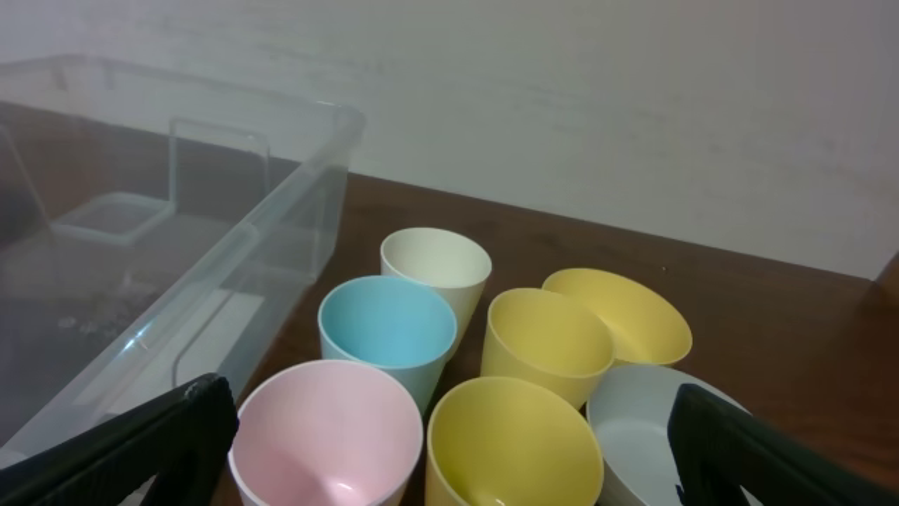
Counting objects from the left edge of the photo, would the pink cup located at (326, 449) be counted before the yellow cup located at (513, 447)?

yes

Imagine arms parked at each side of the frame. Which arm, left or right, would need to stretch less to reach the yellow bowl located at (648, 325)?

right

